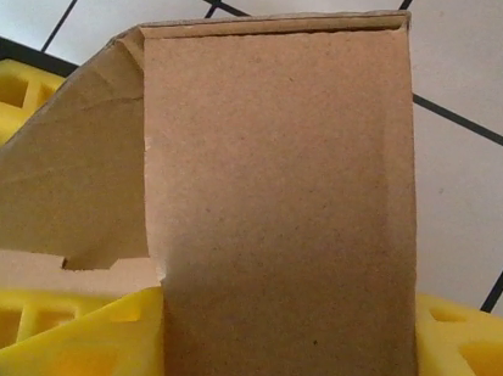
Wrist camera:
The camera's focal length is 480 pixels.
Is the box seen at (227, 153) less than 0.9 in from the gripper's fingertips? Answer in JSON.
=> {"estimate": false}
